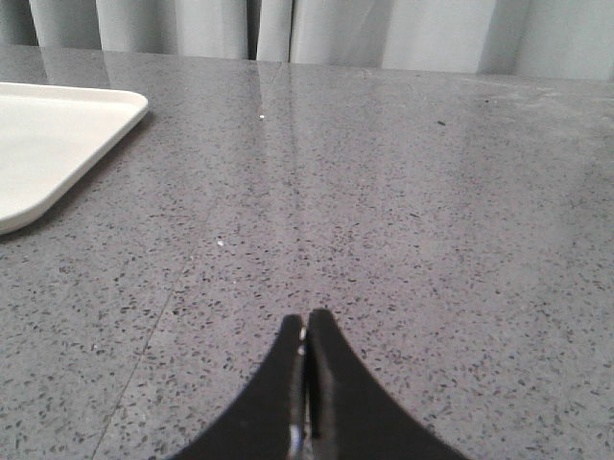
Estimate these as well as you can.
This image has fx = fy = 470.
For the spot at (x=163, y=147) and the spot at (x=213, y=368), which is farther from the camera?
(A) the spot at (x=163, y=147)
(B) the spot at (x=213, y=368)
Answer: (A) the spot at (x=163, y=147)
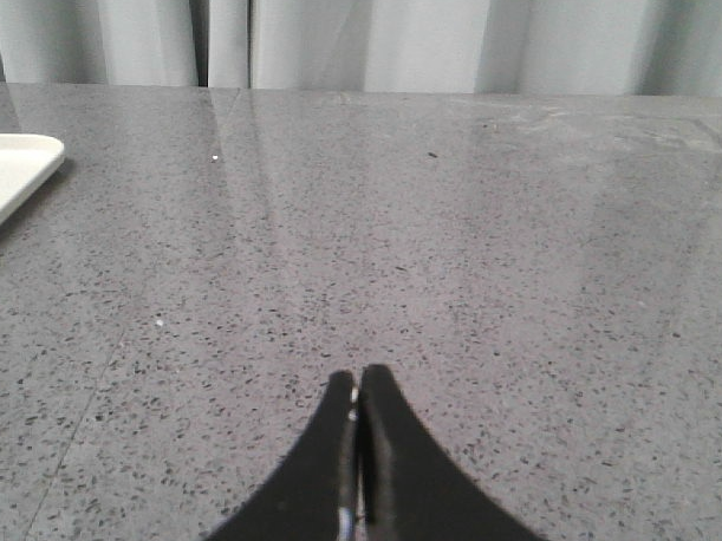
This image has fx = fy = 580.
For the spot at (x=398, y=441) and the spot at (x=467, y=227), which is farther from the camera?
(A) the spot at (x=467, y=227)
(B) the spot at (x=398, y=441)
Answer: (A) the spot at (x=467, y=227)
